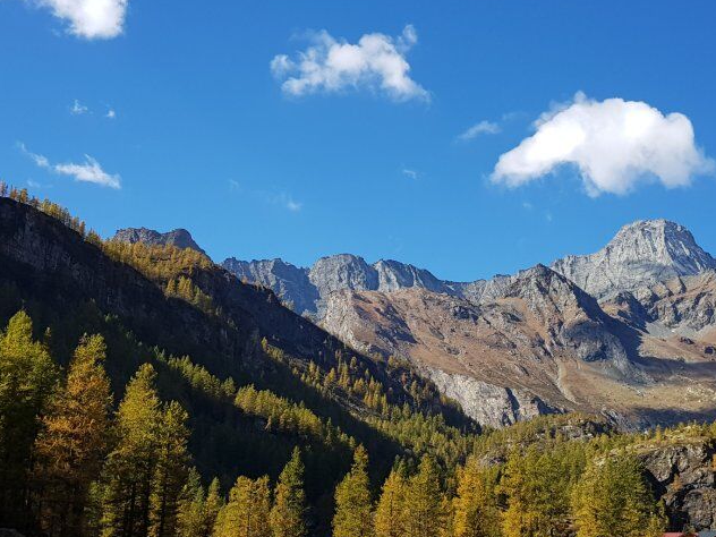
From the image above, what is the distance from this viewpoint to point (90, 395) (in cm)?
4734

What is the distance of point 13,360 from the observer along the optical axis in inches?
1876

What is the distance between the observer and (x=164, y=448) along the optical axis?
53039 mm

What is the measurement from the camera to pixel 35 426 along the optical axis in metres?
49.3

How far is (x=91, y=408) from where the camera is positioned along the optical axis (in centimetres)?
4683

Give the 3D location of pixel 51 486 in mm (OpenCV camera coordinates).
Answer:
(-18144, 12780, 46905)

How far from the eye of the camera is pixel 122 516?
55891mm

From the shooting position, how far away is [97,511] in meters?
66.0

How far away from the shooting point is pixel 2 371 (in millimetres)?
45990

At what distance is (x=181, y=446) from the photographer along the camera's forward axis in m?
55.0
